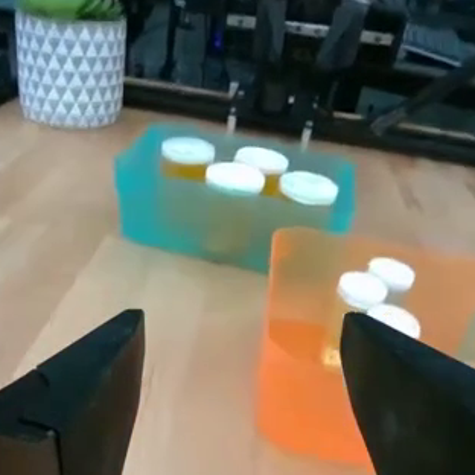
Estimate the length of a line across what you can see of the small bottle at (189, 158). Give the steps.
Actual size ≈ 4.3 cm
Edges: (162, 156), (214, 160)
Apparent size = √((214 − 162)² + (160 − 156)²) = 52 px
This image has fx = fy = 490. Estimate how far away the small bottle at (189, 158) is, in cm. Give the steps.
Distance from the camera = focal length × actual size / apparent size = 490 × 4.3 / 52 = 40.5 cm
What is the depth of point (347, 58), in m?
0.49
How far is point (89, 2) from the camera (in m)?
0.56
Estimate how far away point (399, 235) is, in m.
0.48
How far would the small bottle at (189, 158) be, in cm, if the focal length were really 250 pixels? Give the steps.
Distance from the camera = focal length × actual size / apparent size = 250 × 4.3 / 52 = 20.7 cm
